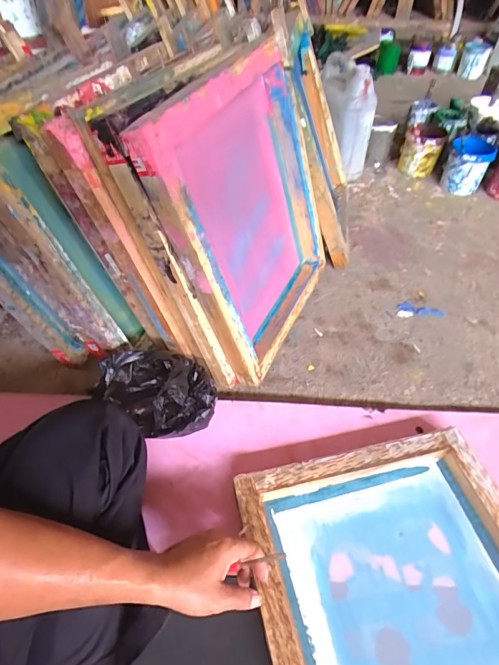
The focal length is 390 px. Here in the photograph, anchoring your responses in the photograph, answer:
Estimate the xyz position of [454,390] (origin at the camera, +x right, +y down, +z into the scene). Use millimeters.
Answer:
(384, 108, 740)

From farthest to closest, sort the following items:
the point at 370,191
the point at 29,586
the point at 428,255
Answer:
the point at 370,191 > the point at 428,255 > the point at 29,586

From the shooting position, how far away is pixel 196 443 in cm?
64.9

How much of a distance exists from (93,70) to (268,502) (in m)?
0.71

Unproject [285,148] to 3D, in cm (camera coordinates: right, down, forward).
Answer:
(6.6, -33.6, 72.2)

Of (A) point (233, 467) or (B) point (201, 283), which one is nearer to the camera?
(B) point (201, 283)

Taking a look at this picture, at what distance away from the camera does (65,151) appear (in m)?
0.48

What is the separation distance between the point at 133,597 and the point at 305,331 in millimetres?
553

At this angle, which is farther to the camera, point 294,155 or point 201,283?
point 294,155

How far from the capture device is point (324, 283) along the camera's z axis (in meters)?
0.94

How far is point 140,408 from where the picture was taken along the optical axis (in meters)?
0.68

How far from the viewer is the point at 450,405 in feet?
2.35

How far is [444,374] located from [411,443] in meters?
0.21

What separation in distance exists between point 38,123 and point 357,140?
880 millimetres

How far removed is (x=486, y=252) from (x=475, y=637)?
2.757 feet

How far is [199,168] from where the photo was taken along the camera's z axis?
528 mm

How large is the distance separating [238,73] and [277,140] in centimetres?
18.1

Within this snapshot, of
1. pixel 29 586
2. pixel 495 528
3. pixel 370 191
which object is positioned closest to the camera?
pixel 29 586

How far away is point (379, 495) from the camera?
1.963 ft

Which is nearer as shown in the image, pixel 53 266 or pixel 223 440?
pixel 53 266

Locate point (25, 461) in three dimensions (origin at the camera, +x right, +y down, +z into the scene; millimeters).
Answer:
(-256, 147, 451)

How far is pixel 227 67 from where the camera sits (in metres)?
0.54

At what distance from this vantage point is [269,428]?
673mm
